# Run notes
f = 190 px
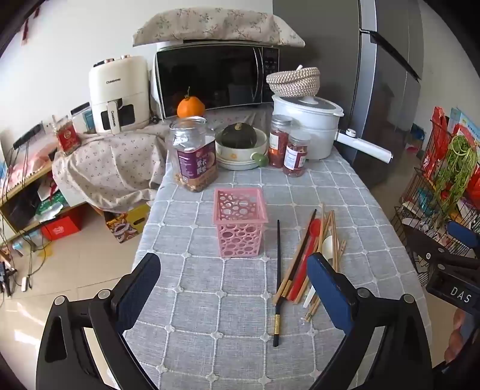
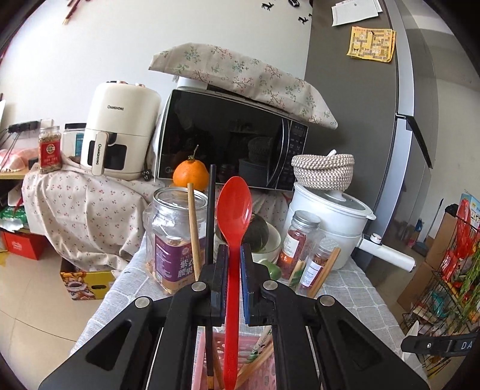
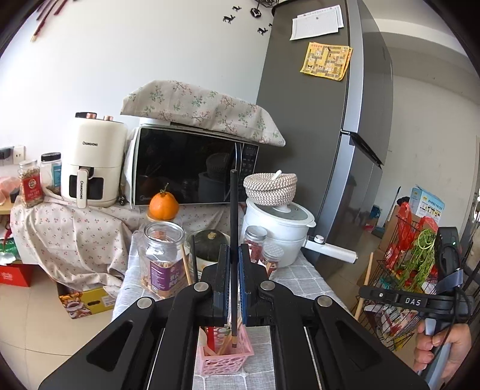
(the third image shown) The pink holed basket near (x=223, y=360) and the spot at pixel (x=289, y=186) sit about forty-seven centimetres from each other.
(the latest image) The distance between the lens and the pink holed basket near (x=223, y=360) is twenty centimetres.
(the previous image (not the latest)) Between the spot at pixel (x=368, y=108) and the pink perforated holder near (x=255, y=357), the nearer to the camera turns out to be the pink perforated holder near (x=255, y=357).
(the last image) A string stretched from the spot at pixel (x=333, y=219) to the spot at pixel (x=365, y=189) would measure forty-two centimetres.
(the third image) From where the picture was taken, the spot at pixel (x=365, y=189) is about eighty-four centimetres away.
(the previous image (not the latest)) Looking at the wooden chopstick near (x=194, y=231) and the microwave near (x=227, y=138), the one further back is the microwave.
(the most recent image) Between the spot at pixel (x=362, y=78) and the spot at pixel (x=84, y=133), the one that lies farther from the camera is the spot at pixel (x=362, y=78).
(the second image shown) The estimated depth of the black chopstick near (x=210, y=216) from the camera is twelve centimetres.
